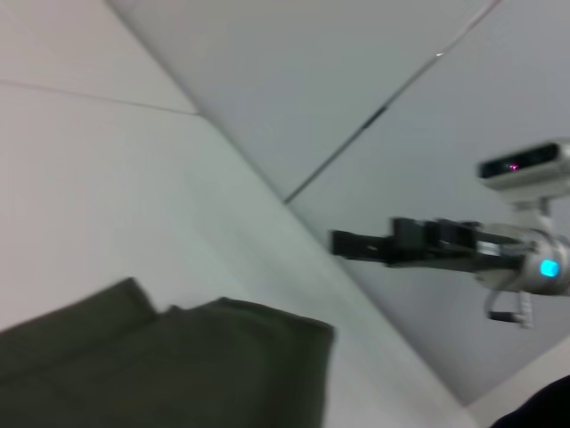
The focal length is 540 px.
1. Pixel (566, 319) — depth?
I'd say 69.6 cm.
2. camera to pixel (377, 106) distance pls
I'd say 73.3 cm.
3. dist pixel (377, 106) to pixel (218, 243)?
I'd say 32.8 cm.
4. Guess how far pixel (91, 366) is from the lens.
30.8 cm from the camera.
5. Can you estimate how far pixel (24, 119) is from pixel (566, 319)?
roughly 65.9 cm
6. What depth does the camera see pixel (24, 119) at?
I'd estimate 43.7 cm.
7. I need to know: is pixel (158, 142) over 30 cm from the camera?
Yes.
